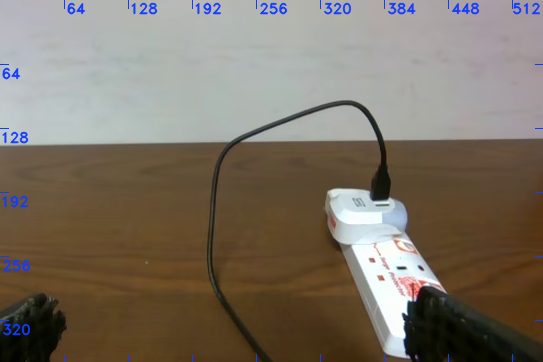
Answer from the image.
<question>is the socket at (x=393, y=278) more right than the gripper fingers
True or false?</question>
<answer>True.</answer>
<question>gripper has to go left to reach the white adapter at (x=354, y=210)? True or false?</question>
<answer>False.</answer>
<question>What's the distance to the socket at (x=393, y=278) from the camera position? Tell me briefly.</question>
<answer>Looks like 292 mm.</answer>
